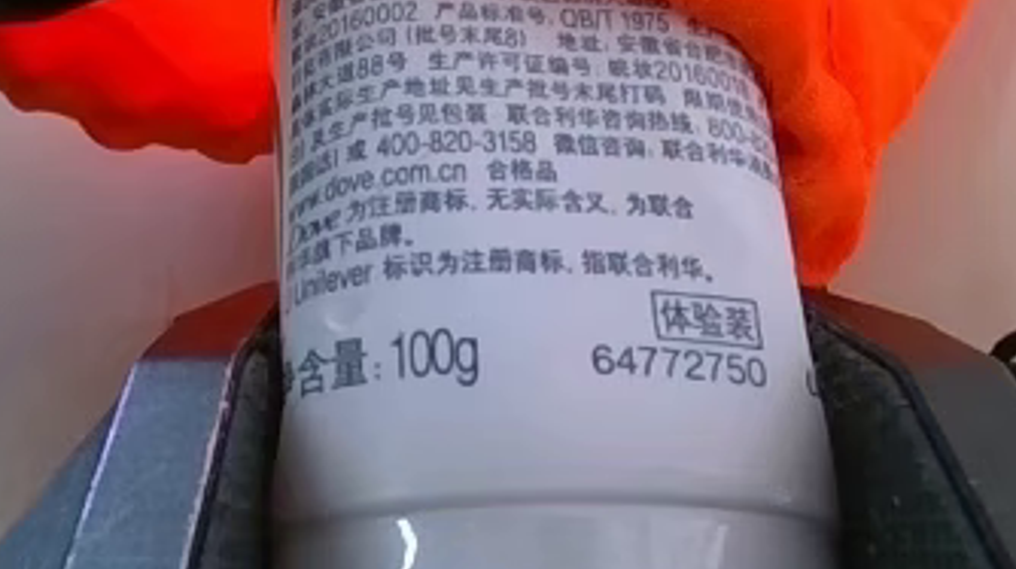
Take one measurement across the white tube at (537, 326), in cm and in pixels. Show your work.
Physical span ≈ 3.5 cm
Endpoints: (282, 324), (805, 330)
Span in the image = √((805 - 282)² + (330 - 324)²) = 523 px
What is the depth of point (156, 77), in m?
0.14
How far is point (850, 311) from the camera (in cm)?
8.3
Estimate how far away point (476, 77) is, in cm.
8.1
